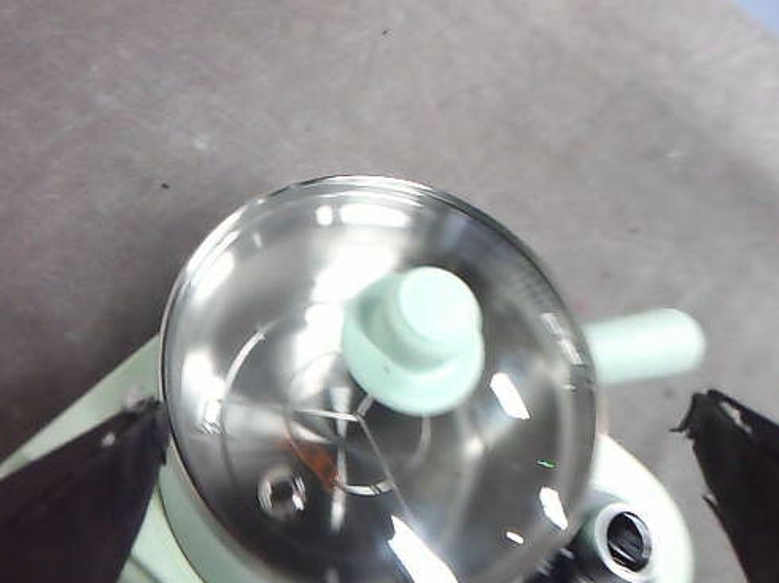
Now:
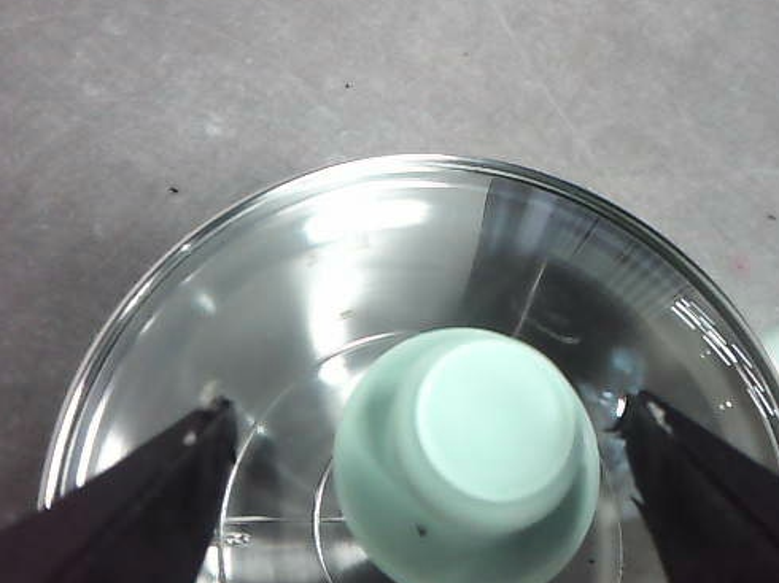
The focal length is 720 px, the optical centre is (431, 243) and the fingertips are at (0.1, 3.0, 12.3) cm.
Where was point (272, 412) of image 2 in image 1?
[268, 330]
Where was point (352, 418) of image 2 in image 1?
[350, 313]
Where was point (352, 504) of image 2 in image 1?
[346, 357]
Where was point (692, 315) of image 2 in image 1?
[541, 302]
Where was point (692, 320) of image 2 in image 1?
[540, 305]
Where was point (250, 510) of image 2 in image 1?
[247, 387]
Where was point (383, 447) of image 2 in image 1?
[370, 324]
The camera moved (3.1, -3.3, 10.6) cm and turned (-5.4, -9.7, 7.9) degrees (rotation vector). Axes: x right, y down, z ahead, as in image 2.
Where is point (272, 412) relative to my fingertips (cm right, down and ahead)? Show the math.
Same point in image 1: (268, 330)
Lens distortion: small
Without the rotation = (268, 330) rotated by (5.4, 9.7, -7.9) degrees = (401, 273)
Shift in y = 273 - 412 = -139 px
Pixels from centre = 273 - 243 = 30 px
Depth = (focal length * move down - pixels from centre * move ahead) / shift = (720 * (-3.3) - 30 * 10.6) / (-139) = (-2376 - 318) / (-139) = -2694 / (-139) = 19.4 cm
Right of the camera = (x - centre x) * depth / focal length = (272 - 431) * 19.4 / 720 = -4.3 cm
Down from the camera = (y - centre y) * depth / focal length = (412 - 243) * 19.4 / 720 = 4.6 cm
Offset = (right, down, depth) - fingertips = (-4.3, 4.6, 19.4) - (0.1, 3.0, 12.3) = (-4.4, 1.6, 7.1) cm
Is that point where the fingertips would close? no
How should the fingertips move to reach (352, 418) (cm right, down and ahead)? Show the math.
Same point in image 1: (350, 313)
Lens distortion: small
Without the rotation = (350, 313) rotated by (5.4, 9.7, -7.9) degrees = (478, 247)
Shift in y = 247 - 418 = -171 px
Pixels from centre = 247 - 243 = 4 px
Depth = (focal length * move down - pixels from centre * move ahead) / shift = (720 * (-3.3) - 4 * 10.6) / (-171) = (-2376 - 42.4) / (-171) = -2418.4 / (-171) = 14.1 cm
Right of the camera = (x - centre x) * depth / focal length = (352 - 431) * 14.1 / 720 = -1.5 cm
Down from the camera = (y - centre y) * depth / focal length = (418 - 243) * 14.1 / 720 = 3.4 cm
Offset = (right, down, depth) - fingertips = (-1.5, 3.4, 14.1) - (0.1, 3.0, 12.3) = (-1.6, 0.4, 1.8) cm
Is that point where the fingertips would close? no
